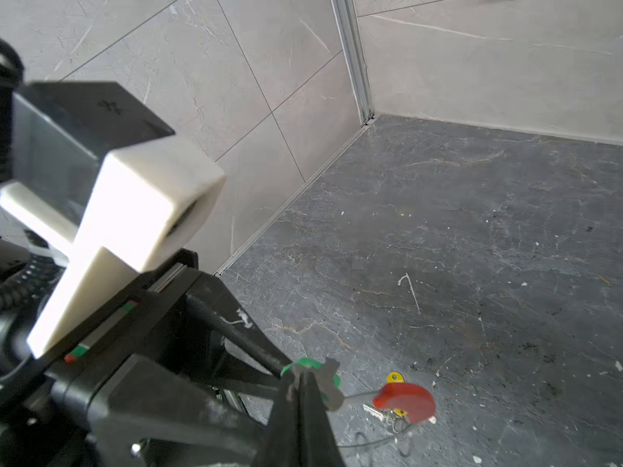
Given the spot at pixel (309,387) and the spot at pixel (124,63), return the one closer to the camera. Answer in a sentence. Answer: The spot at pixel (309,387) and the spot at pixel (124,63) differ in depth, and the closer of them is the spot at pixel (309,387).
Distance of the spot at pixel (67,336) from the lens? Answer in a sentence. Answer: The spot at pixel (67,336) has a depth from the camera of 10.2 centimetres.
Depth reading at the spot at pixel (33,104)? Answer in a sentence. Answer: The range from the camera to the spot at pixel (33,104) is 6.9 centimetres.
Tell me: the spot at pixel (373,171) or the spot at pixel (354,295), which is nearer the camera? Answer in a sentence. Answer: Comparing the spot at pixel (373,171) and the spot at pixel (354,295), the smaller distance from the camera belongs to the spot at pixel (354,295).
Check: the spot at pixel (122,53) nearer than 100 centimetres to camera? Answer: Yes
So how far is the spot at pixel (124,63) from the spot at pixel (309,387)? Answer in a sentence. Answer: The actual distance between the spot at pixel (124,63) and the spot at pixel (309,387) is close to 59.3 centimetres.
